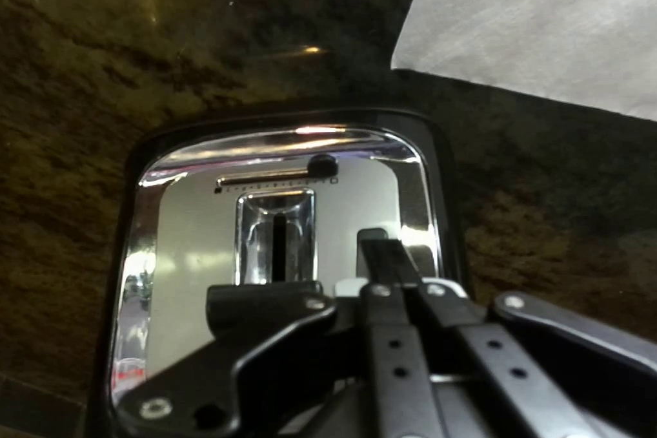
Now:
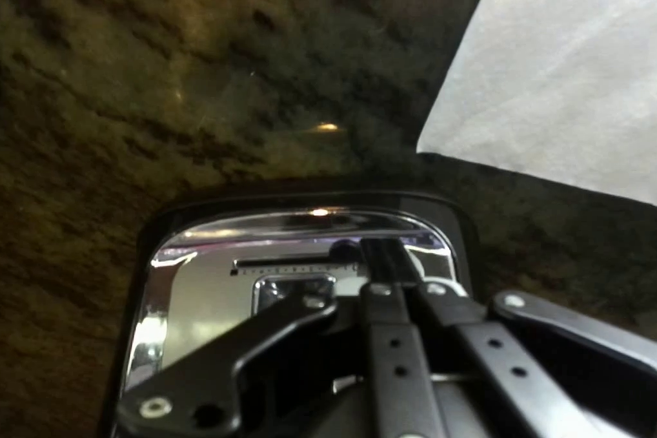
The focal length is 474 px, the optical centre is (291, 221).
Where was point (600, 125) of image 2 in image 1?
[569, 33]
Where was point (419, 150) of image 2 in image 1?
[393, 66]
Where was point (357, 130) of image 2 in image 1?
[332, 49]
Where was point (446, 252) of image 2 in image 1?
[417, 161]
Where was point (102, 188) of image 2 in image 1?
[87, 119]
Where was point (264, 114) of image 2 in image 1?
[239, 35]
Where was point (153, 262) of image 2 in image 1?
[140, 183]
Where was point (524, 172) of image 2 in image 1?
[496, 85]
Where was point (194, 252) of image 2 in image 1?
[179, 173]
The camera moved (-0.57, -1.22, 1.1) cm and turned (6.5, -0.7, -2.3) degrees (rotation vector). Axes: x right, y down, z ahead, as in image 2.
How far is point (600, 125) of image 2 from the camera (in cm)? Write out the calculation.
Match in image 1: (569, 33)
Lens distortion: small
Corrected for the turn = (569, 33) rotated by (-6.5, 0.7, 2.3) degrees = (573, 103)
Parallax in x = 573 − 600 = -27 px
Pixels from centre = 573 − 291 = 282 px
Depth = (focal length × move right − pixels from centre × move ahead) ÷ parallax = (474 × (-0.57) − 282 × 1.1) ÷ (-27) = (-270.18 − 310.2) ÷ (-27) = -580.38 ÷ (-27) = 21.5 cm
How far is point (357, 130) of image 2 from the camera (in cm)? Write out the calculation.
Match in image 1: (332, 49)
Lens distortion: small
Corrected for the turn = (332, 49) rotated by (-6.5, 0.7, 2.3) degrees = (342, 109)
Parallax in y = 109 − 130 = -21 px
Pixels from centre = 109 − 221 = -112 px
Depth = (focal length × move down − pixels from centre × move ahead) ÷ parallax = (474 × (-1.22) − (-112) × 1.1) ÷ (-21) = (-578.28 − (-123.2)) ÷ (-21) = -455.08 ÷ (-21) = 21.7 cm
